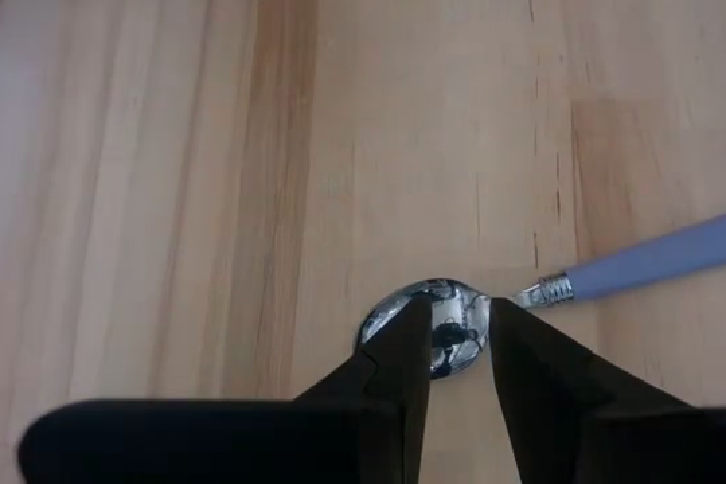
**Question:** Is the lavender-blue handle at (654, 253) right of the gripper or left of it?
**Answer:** right

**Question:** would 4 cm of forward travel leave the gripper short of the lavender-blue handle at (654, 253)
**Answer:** yes

